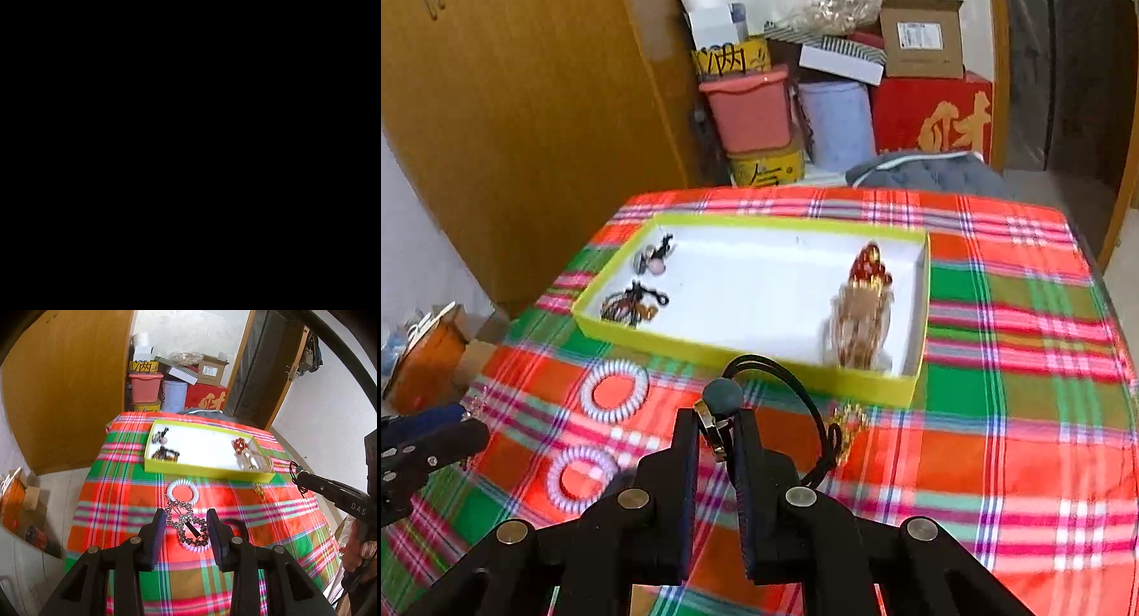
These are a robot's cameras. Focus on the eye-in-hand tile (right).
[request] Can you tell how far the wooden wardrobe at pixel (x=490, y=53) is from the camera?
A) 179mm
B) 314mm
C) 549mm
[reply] C
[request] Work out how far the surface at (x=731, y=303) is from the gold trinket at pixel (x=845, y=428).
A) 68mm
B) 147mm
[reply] B
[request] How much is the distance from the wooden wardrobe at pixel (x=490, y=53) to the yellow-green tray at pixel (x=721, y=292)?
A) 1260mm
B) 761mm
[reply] B
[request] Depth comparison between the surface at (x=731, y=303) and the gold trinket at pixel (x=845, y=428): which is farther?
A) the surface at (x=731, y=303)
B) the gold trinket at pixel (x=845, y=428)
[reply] A
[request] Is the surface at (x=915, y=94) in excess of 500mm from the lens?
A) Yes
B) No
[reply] A
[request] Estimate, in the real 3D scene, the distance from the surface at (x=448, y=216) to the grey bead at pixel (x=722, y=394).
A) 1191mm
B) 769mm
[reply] A
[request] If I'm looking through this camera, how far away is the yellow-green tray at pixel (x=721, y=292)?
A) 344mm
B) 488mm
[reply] A
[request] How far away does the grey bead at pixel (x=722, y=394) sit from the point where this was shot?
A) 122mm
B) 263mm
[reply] A
